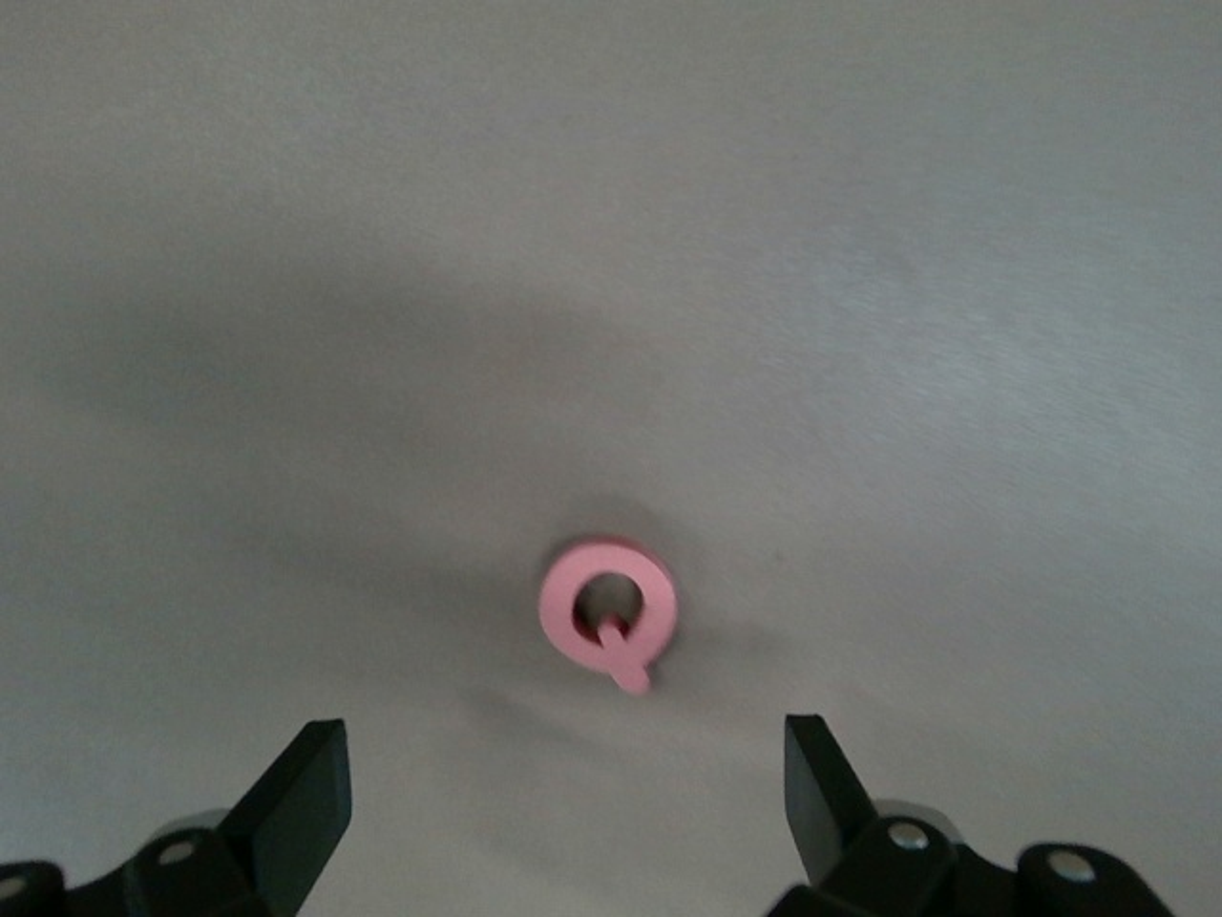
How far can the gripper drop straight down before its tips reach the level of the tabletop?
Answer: 2.7 centimeters
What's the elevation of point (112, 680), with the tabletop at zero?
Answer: 0.0 centimeters
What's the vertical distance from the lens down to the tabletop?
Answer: 18.0 centimeters
